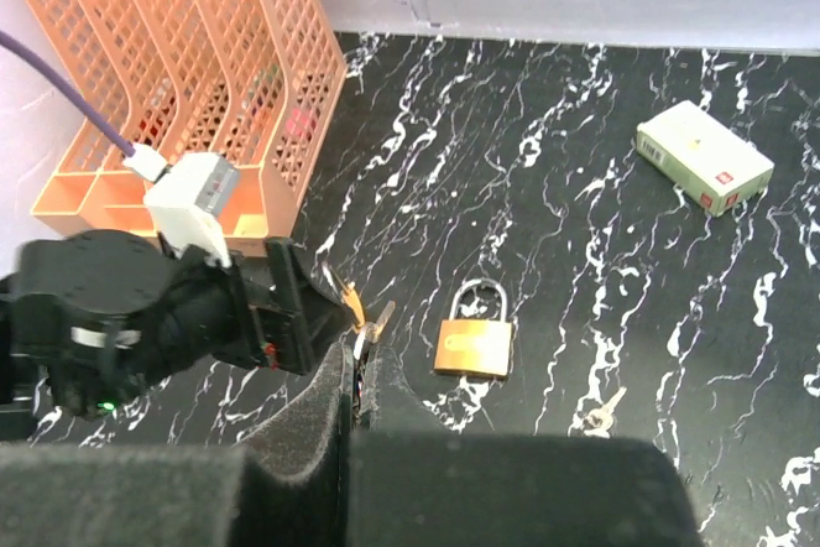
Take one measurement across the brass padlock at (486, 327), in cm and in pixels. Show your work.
Actual size ≈ 6.6 cm
Opposite edges: (442, 322), (512, 330)
Size in the image = √((512 - 442)² + (330 - 322)²) = 70 px
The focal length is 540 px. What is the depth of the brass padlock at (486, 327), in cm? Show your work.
Distance = focal length × actual size / size in the image = 540 × 6.6 / 70 = 50.9 cm
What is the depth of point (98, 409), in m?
0.313
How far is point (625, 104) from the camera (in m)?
0.596
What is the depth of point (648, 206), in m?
0.528
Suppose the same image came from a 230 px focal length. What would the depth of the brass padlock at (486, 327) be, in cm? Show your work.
Distance = focal length × actual size / size in the image = 230 × 6.6 / 70 = 21.7 cm
